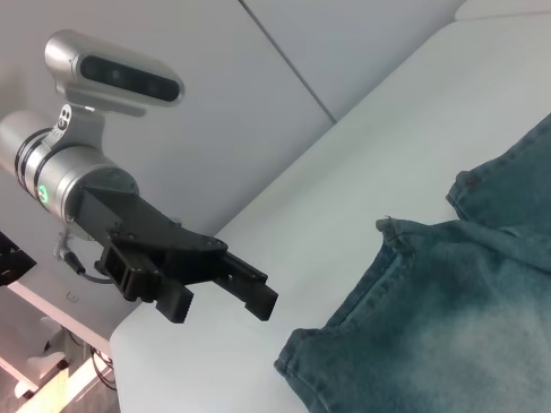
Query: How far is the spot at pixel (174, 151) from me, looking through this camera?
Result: Somewhere near 87.2 centimeters.
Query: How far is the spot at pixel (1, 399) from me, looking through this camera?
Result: Somewhere near 378.0 centimeters.
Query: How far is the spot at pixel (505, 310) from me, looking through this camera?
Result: Somewhere near 40.8 centimeters.
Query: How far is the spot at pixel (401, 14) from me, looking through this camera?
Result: Somewhere near 90.7 centimeters.
